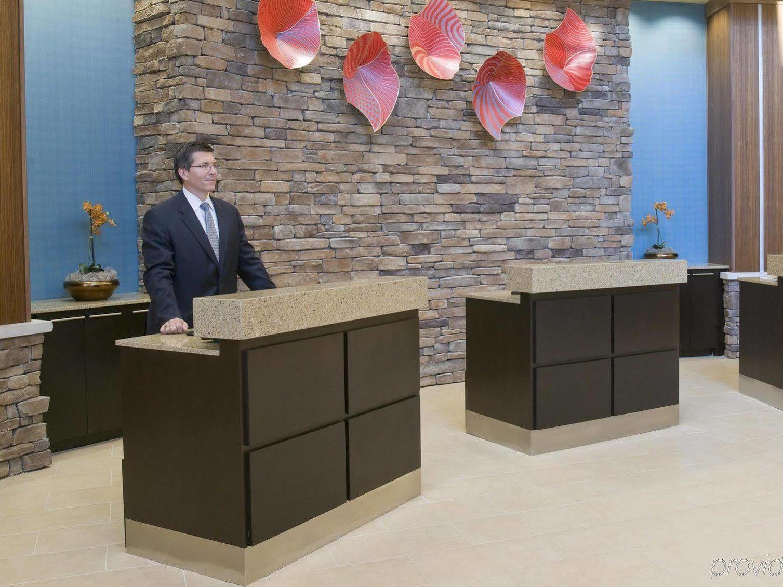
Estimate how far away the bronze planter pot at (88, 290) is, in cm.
491.0
